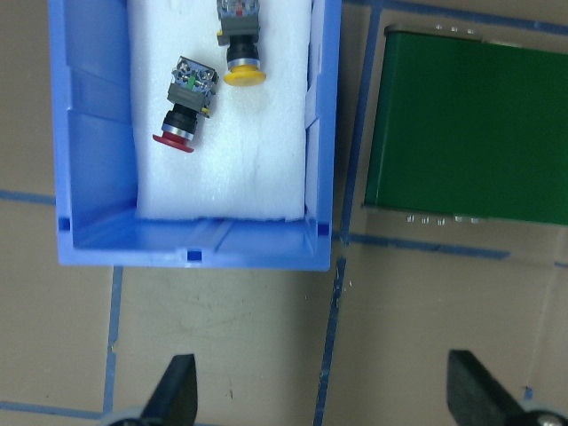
Q1. Between the spot at pixel column 264, row 259 and the spot at pixel column 202, row 174, which is nearer the lens?
A1. spot at pixel column 264, row 259

Q2. How far would I have to move to get from the spot at pixel column 264, row 53 to the spot at pixel column 309, row 118 in a straight line? (Unit: cm) Digits only.
A2. 8.3

Q3. Measure how far the spot at pixel column 172, row 128 and the spot at pixel column 202, row 174 are from each other. (Unit: cm) Digits only.
A3. 5.2

Q4. Depth reading at the spot at pixel column 264, row 53? (Unit: cm) Digits only.
A4. 38.3

Q5. Depth estimate for the spot at pixel column 385, row 181, please. (Unit: cm) Digits only.
A5. 36.2

Q6. Say the depth of the spot at pixel column 82, row 308. (Unit: cm) Digits only.
A6. 44.7

Q7. At what distance from the camera does the spot at pixel column 172, row 128 appear? (Unit: cm) Digits only.
A7. 36.4

Q8. Give the depth of the spot at pixel column 309, row 118 relative to the camera. (Unit: cm) Digits only.
A8. 35.5

